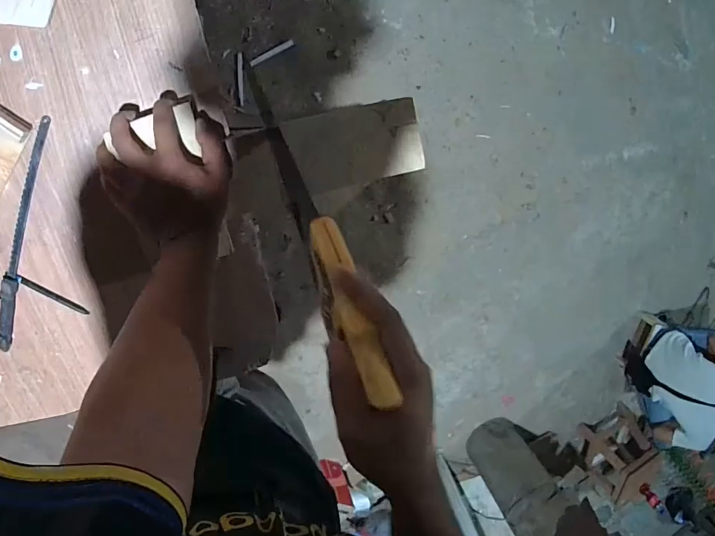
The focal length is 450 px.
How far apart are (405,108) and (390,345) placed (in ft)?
1.000

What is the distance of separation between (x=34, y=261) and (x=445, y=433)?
1847 millimetres

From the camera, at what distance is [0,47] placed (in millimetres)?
330

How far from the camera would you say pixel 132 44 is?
1.259 feet

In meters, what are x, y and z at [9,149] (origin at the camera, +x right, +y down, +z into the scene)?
(-0.374, -0.145, 0.372)

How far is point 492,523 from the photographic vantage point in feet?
6.640

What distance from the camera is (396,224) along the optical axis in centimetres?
145.7

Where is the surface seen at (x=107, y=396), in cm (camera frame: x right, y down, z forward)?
(-14.7, 7.7, 22.8)

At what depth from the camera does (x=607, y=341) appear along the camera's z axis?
2.130 meters

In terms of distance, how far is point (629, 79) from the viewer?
5.231 ft

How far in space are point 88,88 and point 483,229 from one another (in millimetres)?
1421

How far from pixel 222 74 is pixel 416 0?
2.074 feet

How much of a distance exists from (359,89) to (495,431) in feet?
5.735

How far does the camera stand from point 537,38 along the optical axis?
1.364m

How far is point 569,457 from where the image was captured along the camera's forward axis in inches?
98.87

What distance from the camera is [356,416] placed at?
272mm

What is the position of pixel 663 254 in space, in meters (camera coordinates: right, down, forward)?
(1.730, -0.116, 2.056)

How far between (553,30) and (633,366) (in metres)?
1.839
